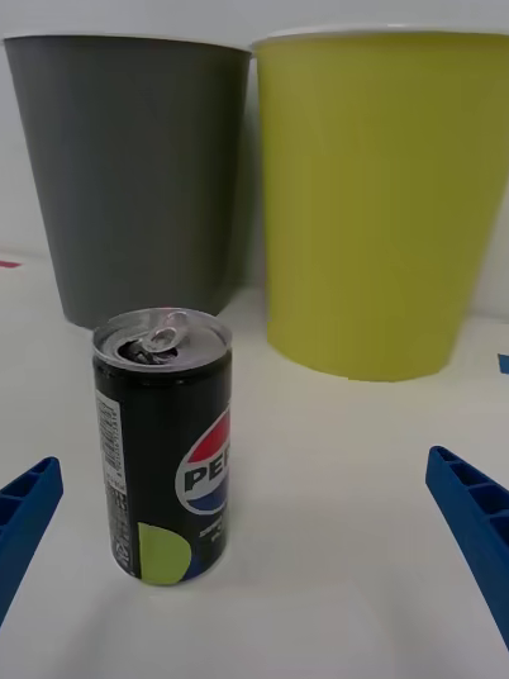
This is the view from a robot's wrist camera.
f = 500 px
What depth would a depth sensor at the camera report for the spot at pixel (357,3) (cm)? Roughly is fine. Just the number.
43
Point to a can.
(163,445)
